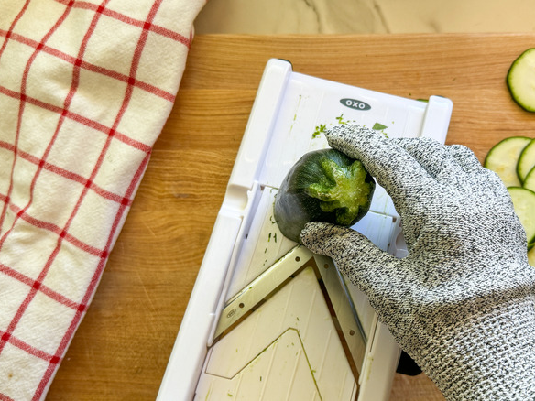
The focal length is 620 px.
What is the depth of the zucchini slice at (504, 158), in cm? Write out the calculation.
Endpoints: (518, 136), (506, 186)
Actual span ≈ 4.0 cm
Span in the image = √((518 - 506)² + (186 - 136)²) = 51 px
Depth = focal length · actual span / span in the image = 620 · 4.0 / 51 = 48.6 cm
